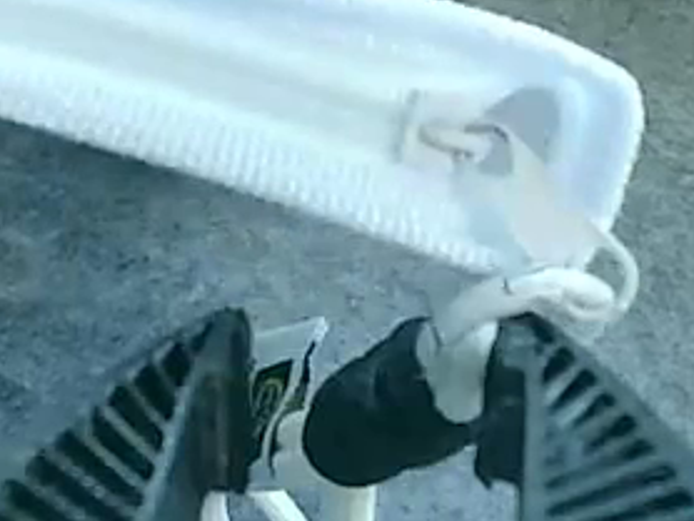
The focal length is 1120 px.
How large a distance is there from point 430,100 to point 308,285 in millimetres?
164

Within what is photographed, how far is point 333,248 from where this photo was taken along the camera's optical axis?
0.968ft

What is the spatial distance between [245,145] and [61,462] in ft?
0.136

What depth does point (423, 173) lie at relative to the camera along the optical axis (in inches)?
4.97

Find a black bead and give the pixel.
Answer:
(380, 430)

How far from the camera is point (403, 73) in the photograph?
4.82 inches

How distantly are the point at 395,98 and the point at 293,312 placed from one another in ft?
0.523

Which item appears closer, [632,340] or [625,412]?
[625,412]

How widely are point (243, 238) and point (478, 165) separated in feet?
0.553

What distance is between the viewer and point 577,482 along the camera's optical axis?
0.100 m

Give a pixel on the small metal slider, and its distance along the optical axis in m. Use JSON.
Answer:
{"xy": [455, 135], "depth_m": 0.125}

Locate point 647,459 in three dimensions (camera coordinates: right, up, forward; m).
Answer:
(0.026, -0.017, 0.102)

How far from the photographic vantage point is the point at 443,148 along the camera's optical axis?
0.125m

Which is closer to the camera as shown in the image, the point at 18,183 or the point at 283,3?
the point at 283,3

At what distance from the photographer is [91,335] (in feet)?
0.854

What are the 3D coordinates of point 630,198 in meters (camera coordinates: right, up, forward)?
(0.084, 0.019, 0.334)

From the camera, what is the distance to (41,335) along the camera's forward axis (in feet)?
0.844

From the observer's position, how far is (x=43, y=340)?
25.7 cm

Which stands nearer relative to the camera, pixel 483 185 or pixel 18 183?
pixel 483 185
